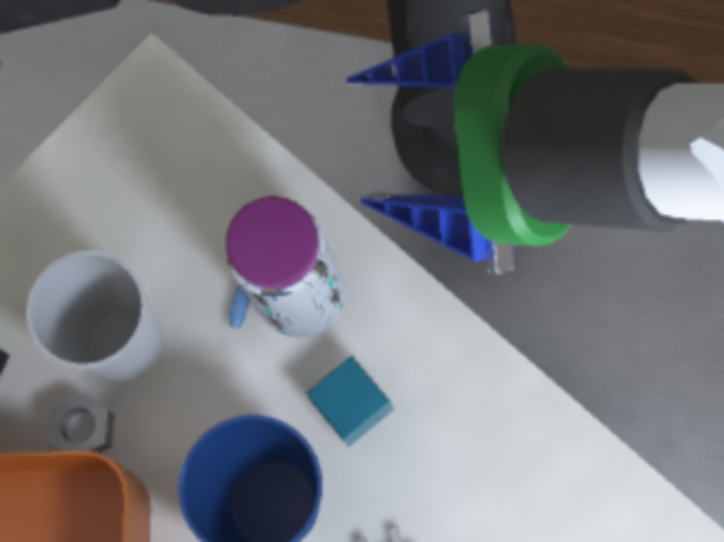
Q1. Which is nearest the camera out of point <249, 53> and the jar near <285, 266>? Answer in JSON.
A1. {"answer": "jar near <285, 266>"}

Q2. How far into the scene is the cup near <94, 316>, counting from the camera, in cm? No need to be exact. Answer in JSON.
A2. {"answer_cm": 119}

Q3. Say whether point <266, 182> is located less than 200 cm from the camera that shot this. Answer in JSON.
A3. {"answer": true}

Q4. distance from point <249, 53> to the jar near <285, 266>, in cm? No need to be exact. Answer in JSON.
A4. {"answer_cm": 25}

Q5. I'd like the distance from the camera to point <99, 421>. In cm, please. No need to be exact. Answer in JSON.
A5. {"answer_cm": 117}

